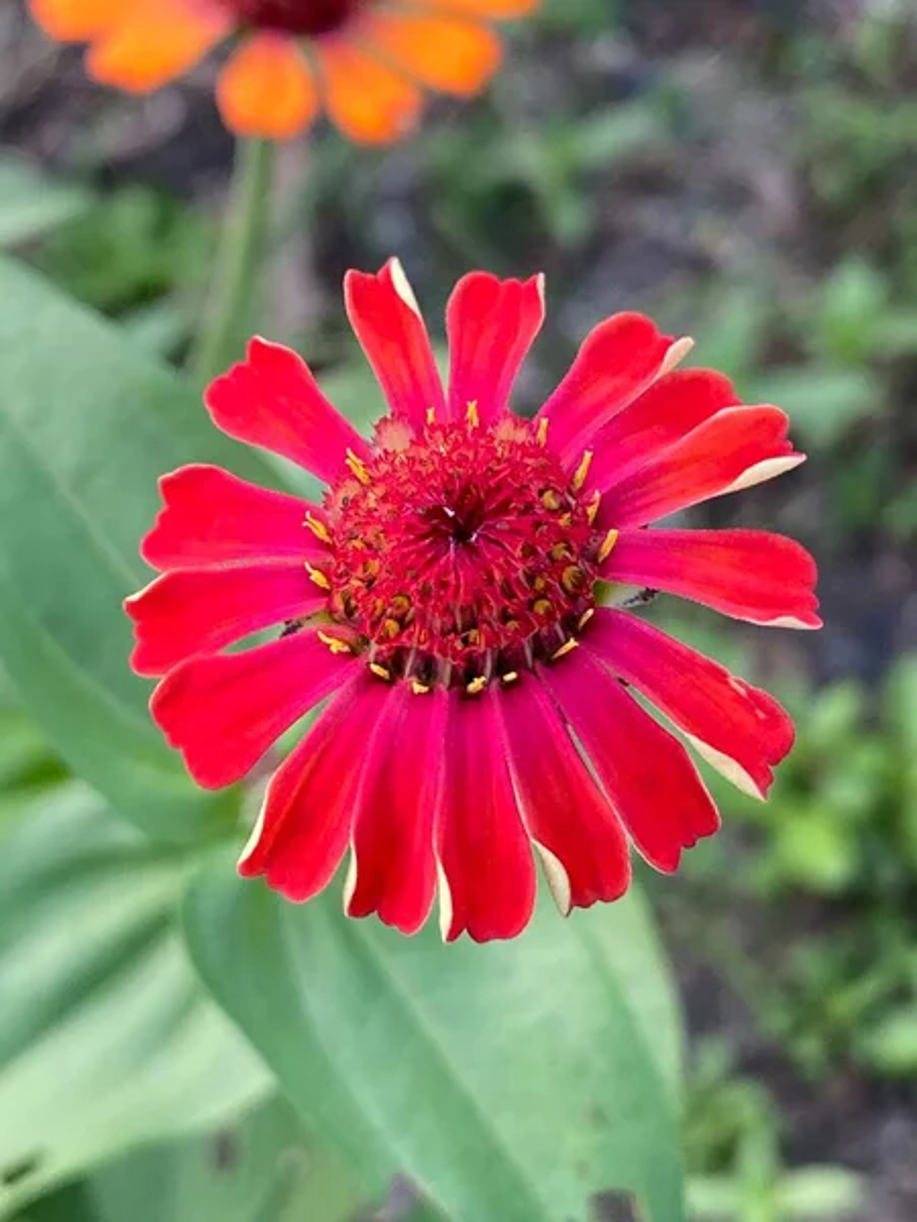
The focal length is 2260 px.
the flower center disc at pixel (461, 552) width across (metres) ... 0.02
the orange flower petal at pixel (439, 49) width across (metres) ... 0.01
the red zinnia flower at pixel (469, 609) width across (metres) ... 0.06
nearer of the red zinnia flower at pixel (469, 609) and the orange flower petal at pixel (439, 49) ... red zinnia flower
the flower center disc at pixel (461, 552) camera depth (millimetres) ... 188
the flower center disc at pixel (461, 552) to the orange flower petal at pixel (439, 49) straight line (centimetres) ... 12
